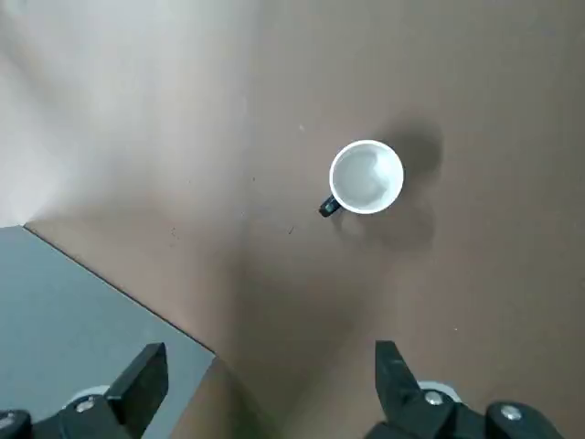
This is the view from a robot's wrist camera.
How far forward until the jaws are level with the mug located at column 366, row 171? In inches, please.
15.6in
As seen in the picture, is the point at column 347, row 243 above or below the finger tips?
above
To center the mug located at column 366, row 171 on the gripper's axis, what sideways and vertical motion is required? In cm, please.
right by 11.8cm / up by 8.5cm
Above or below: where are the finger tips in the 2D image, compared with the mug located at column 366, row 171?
below
